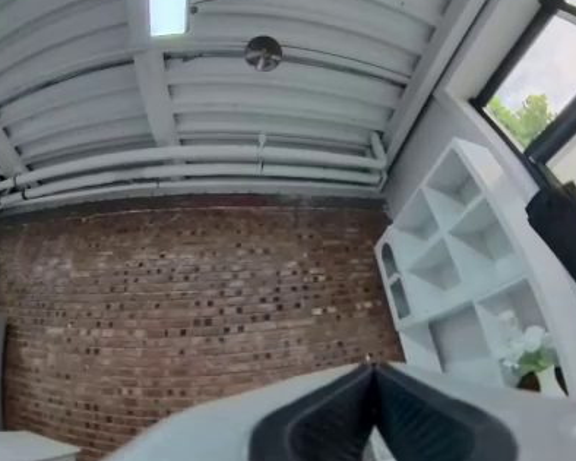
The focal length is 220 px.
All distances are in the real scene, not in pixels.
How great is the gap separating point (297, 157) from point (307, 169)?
0.516 ft

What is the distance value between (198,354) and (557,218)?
152.4 cm

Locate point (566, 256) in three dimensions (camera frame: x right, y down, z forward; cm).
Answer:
(27.6, 1.9, 10.7)

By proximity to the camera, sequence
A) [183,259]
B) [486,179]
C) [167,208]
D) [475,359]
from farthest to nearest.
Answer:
1. [167,208]
2. [183,259]
3. [475,359]
4. [486,179]

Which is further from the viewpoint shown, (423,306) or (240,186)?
(240,186)

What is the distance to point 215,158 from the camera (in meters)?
1.667

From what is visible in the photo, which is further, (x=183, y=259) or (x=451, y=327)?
(x=183, y=259)

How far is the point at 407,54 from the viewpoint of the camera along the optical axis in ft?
3.836

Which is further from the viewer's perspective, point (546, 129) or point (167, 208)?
point (167, 208)

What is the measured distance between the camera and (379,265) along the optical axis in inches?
55.03

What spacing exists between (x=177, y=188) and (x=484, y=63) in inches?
91.39

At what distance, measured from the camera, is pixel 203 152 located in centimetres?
147.2

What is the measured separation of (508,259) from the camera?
618 mm

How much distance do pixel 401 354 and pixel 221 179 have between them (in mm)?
1795

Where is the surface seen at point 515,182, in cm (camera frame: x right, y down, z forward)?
(97.2, -25.8, 63.5)

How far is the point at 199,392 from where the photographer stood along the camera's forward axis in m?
1.073

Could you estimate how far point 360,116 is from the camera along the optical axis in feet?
5.298

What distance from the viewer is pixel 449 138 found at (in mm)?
1095

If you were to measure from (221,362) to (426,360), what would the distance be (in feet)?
4.028

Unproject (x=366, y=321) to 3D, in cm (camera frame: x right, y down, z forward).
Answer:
(48.8, 60.0, 130.5)

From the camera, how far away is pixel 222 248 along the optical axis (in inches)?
61.89

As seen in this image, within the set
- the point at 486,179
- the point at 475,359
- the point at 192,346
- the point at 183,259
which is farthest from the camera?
the point at 183,259

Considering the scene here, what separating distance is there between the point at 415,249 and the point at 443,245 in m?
0.312
